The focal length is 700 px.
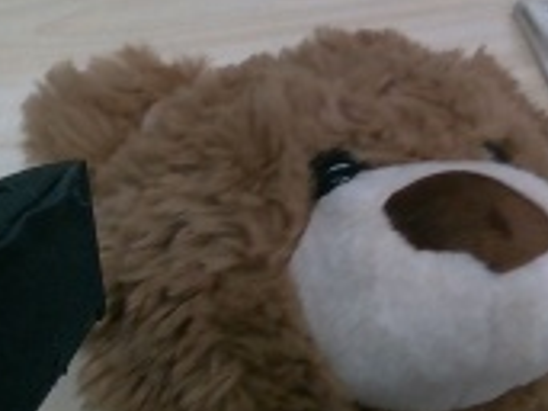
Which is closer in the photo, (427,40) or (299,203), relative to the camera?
(299,203)

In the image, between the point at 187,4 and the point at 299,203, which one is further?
the point at 187,4

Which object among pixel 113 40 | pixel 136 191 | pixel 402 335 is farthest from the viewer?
pixel 113 40

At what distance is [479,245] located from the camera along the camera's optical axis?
12.4 centimetres

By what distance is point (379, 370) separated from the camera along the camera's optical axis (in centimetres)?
12.7

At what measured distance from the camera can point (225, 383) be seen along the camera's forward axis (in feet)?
0.45

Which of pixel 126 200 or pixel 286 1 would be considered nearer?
pixel 126 200

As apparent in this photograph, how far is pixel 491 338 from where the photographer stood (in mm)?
123

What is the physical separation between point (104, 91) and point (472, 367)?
0.12 meters

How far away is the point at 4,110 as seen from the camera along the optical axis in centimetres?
26.7

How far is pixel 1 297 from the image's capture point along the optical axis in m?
0.07

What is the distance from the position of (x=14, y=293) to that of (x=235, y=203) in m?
0.07

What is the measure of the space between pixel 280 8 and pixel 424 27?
0.207 ft

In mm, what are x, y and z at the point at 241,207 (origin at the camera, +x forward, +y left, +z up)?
(141, 6, 0)

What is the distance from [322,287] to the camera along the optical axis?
13.1cm

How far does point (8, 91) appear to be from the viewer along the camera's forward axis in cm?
27.0

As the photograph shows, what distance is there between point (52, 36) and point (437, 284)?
212 mm

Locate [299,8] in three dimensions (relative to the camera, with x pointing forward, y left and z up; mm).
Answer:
(294, -11, 85)

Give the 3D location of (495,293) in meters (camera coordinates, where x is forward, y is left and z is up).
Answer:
(0.122, -0.040, -0.016)

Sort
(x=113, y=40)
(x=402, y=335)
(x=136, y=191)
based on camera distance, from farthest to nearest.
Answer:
(x=113, y=40), (x=136, y=191), (x=402, y=335)

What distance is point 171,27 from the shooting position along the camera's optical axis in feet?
0.94

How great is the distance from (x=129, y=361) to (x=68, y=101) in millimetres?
77

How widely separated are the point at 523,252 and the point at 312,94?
0.06 m
